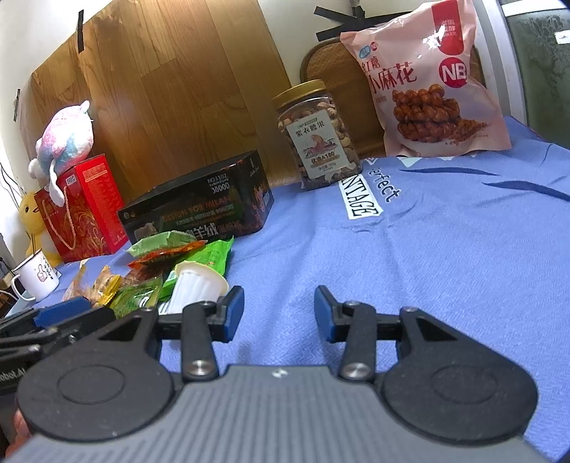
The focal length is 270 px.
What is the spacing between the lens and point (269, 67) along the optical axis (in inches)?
16.08

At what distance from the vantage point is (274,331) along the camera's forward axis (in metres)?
0.158

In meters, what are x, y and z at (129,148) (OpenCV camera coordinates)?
(-0.328, -0.181, 0.496)

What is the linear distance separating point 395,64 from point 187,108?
37.3 cm

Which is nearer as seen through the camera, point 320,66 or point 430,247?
point 430,247

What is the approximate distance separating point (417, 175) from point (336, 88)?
0.233 metres

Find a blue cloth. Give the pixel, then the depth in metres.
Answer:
[445, 249], 0.166 metres

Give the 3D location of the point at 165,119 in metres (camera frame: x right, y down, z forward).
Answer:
(-0.226, -0.221, 0.462)

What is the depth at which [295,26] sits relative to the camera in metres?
0.372

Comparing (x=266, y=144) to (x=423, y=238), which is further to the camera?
(x=266, y=144)

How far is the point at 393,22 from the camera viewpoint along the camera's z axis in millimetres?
272

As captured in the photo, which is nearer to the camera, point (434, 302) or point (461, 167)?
point (434, 302)

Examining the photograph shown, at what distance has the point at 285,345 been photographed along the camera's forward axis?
0.472ft

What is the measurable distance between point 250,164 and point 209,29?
298mm

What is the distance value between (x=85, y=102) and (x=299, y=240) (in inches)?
21.62

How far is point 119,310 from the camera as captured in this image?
0.226m

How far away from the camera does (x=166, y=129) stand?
1.552 ft

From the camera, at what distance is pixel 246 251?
0.280m
